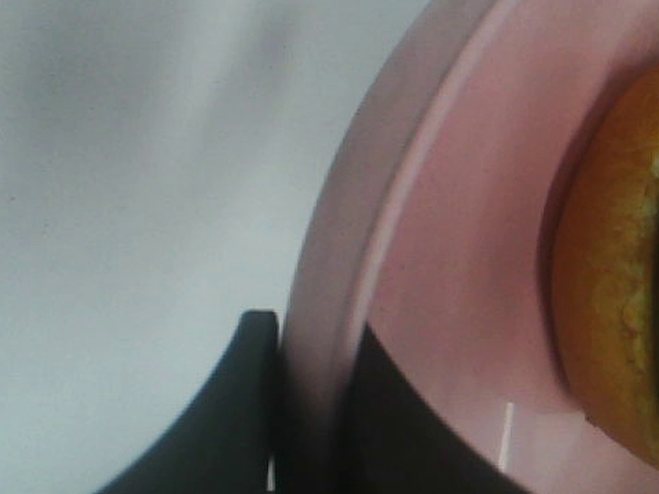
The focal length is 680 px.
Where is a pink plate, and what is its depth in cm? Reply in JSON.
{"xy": [460, 222], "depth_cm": 13.9}
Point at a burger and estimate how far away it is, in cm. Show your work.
Position in the image: (644, 275)
Edge pixels: (642, 77), (642, 458)
Size in pixels = 458 - 77 = 381 px
Real size ≈ 8.2 cm
Depth = focal length * real size / size in pixels = 680 * 8.2 / 381 = 14.6 cm
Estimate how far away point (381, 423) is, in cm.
8.2
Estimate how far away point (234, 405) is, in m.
0.09
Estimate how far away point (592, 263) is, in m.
0.15
